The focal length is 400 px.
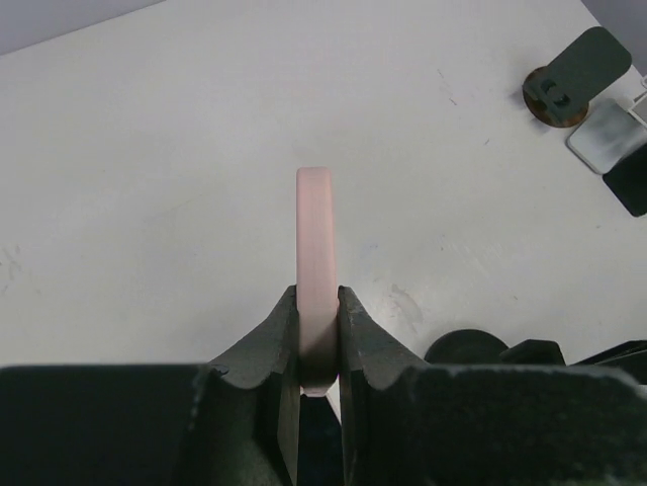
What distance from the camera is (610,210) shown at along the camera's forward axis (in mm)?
501

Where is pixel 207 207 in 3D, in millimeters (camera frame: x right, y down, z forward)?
(-129, -46, 432)

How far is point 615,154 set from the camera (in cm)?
51.7

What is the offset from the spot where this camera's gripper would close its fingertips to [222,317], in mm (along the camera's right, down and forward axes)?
(-104, 52, 255)

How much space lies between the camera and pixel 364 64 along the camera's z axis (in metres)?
0.506

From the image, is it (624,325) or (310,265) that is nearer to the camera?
(310,265)

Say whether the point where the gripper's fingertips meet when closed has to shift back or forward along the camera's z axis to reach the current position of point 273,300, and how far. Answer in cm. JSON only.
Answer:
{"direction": "forward", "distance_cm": 26.7}

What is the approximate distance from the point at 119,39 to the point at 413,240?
0.421 metres

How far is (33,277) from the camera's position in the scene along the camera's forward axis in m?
0.390

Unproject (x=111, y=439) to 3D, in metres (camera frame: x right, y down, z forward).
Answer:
(-0.017, 0.015, 0.030)

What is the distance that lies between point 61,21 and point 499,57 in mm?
553

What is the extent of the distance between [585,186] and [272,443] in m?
0.572

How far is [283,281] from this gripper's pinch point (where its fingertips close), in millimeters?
277

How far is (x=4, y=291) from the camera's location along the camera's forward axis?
38.3 cm

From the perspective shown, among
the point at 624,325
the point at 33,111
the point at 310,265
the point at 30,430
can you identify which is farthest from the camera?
the point at 624,325

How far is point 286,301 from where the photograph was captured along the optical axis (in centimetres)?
12.5

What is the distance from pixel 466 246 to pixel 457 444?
458 mm

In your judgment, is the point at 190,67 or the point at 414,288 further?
the point at 190,67

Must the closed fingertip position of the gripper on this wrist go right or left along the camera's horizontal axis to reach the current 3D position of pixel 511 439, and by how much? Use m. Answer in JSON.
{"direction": "right", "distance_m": 0.016}

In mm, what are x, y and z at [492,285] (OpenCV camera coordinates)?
(191, 41, 453)

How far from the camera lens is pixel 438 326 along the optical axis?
432 mm

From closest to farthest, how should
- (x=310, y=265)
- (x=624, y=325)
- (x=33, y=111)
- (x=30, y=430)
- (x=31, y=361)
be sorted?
(x=30, y=430), (x=310, y=265), (x=31, y=361), (x=33, y=111), (x=624, y=325)

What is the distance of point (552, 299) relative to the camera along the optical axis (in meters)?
0.459

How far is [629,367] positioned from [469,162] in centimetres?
31.4

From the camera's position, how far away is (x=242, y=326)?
40.5cm

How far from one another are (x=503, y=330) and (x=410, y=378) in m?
0.453

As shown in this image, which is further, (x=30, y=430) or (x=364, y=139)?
(x=364, y=139)
